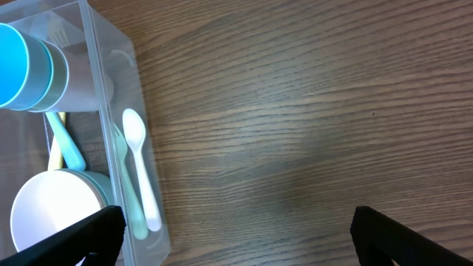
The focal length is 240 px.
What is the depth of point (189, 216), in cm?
30.6
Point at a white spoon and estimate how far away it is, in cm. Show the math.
Position in the image: (134, 125)
Opposite edges: (131, 108), (152, 230)
Span in pixels = sqrt((152 - 131)^2 + (230 - 108)^2) = 124 px
Real span: about 15.0 cm
Distance from the camera = focal length * real span / span in pixels = 240 * 15.0 / 124 = 29.0 cm
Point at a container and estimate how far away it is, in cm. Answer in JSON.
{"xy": [49, 18], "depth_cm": 26.4}
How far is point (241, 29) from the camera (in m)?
0.300
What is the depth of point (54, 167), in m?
0.331
